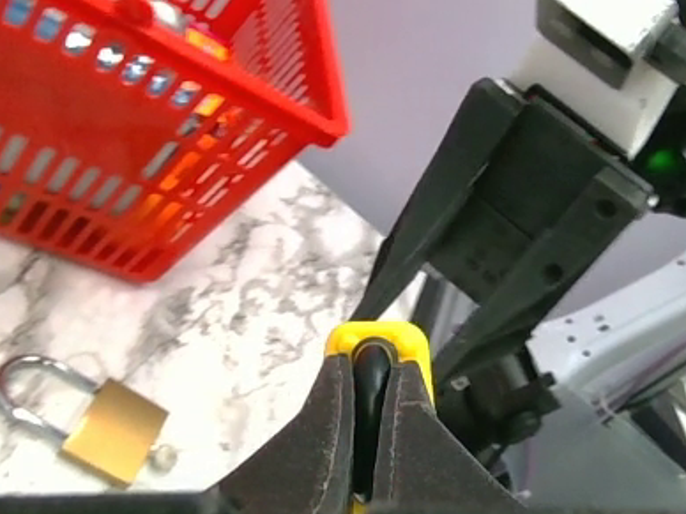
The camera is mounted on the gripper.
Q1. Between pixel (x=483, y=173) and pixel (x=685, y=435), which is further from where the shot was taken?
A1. pixel (x=685, y=435)

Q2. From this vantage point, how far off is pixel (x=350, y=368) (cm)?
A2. 13.3

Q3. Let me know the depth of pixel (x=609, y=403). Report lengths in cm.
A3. 94.1

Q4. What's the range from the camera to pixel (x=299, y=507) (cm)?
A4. 7.2

